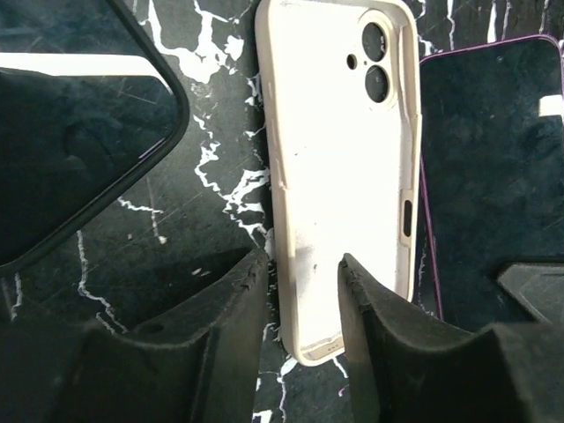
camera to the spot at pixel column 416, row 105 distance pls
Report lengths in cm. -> 17 cm
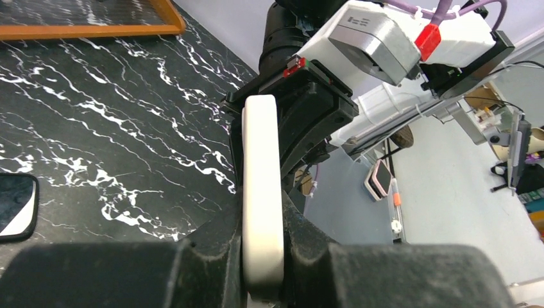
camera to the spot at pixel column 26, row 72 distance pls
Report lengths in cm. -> 38 cm
